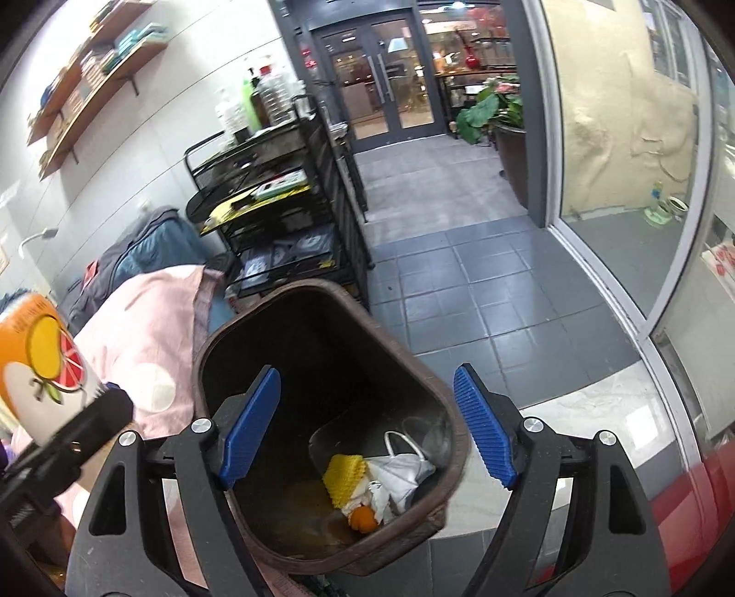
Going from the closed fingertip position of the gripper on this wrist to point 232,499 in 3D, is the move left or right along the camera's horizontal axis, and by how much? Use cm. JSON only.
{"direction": "left", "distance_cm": 11.4}

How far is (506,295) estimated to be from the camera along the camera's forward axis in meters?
1.07

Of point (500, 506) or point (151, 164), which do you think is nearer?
point (500, 506)

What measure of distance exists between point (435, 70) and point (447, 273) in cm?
350.1

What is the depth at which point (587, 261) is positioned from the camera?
1.01m

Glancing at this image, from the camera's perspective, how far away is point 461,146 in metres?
2.99

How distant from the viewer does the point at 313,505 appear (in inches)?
13.76

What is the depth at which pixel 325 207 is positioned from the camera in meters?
0.75

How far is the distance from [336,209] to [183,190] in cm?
91.3

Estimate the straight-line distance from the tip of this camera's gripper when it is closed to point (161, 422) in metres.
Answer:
0.21

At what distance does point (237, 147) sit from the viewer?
0.60 m

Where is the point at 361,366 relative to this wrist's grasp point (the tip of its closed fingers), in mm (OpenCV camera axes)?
(-13, 72, 309)

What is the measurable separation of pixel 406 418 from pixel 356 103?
4286 millimetres

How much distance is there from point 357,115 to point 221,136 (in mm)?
3309

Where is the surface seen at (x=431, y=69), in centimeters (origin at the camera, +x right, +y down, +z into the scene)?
(86.8, -316.7, 291.7)

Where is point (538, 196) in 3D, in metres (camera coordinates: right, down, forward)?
(0.872, -0.519, 1.197)

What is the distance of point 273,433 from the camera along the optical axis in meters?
0.41

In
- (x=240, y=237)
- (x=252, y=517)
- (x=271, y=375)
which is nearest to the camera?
(x=271, y=375)

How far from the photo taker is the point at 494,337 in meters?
0.95

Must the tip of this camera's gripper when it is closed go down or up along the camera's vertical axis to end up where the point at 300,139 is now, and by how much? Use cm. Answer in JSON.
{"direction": "up", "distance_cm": 42.3}

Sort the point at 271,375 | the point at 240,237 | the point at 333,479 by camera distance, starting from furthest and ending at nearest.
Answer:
1. the point at 240,237
2. the point at 333,479
3. the point at 271,375

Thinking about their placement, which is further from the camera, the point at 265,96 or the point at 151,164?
the point at 151,164

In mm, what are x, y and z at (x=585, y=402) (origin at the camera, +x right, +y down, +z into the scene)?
(677, 331, 647)

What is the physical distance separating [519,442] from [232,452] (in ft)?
0.28

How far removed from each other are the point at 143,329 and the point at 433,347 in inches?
35.70

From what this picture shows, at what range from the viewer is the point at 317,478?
424mm

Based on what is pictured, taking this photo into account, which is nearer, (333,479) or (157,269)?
(333,479)
